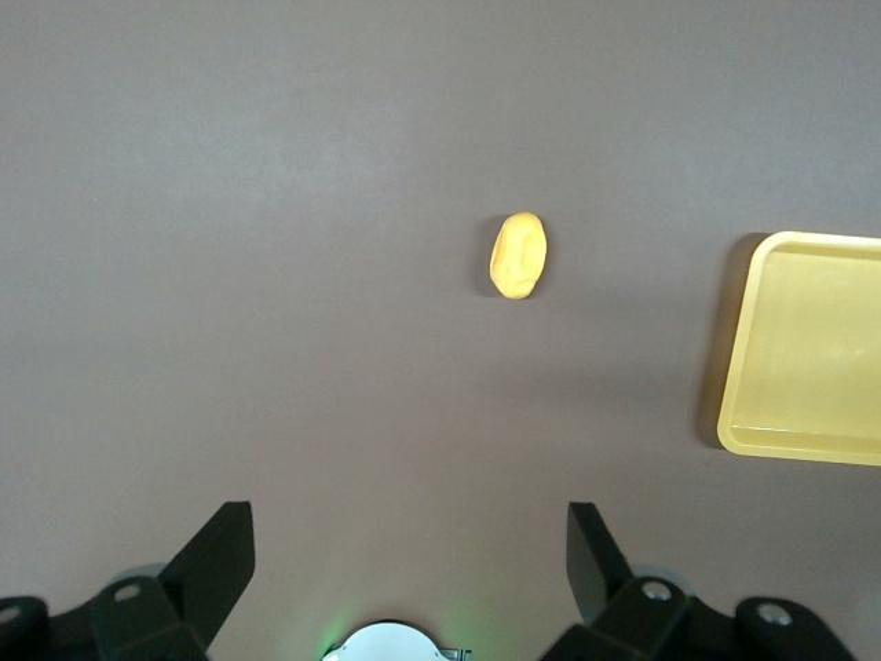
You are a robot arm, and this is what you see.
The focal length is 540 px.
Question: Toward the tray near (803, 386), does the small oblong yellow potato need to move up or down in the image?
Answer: down

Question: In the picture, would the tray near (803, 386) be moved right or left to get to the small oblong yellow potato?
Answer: left

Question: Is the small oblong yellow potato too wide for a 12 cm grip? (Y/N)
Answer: N

